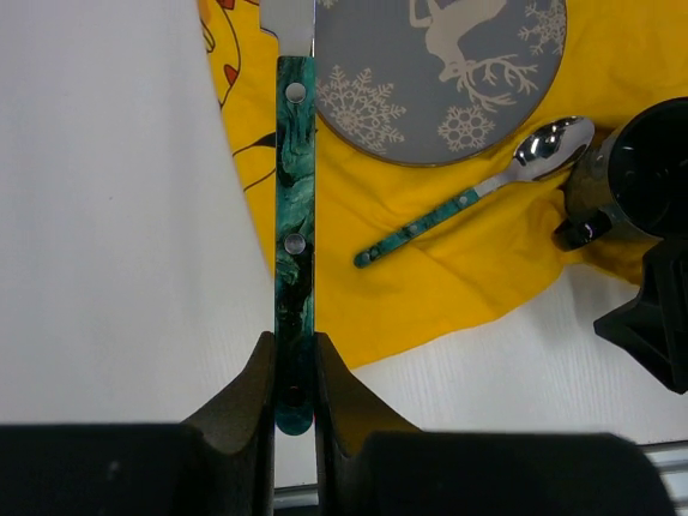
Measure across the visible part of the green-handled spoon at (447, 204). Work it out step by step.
Real span: about 20.0 cm
Opposite edges: (358, 253), (593, 125)
Span in pixels = sqrt((593 - 358)^2 + (253 - 125)^2) = 268 px
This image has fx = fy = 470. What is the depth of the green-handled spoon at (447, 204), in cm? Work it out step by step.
Distance = focal length * real span / span in pixels = 470 * 20.0 / 268 = 35.1 cm
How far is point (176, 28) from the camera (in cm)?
42.2
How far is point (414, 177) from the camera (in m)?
0.390
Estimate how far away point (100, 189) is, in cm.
43.8
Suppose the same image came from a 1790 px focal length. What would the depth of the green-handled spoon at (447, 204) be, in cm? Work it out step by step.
Distance = focal length * real span / span in pixels = 1790 * 20.0 / 268 = 133.6 cm
